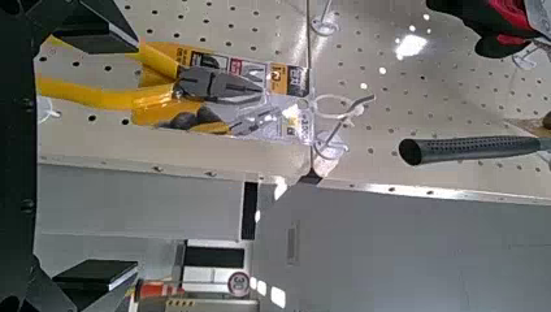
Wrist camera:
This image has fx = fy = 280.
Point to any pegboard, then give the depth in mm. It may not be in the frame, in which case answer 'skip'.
[429, 78], 375mm
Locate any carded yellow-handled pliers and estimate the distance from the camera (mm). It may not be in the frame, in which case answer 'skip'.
[208, 86], 201mm
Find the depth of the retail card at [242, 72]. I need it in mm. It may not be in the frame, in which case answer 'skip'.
~223mm.
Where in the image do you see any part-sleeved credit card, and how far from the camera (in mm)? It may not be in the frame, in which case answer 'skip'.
skip
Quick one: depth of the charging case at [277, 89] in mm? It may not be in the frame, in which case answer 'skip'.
skip
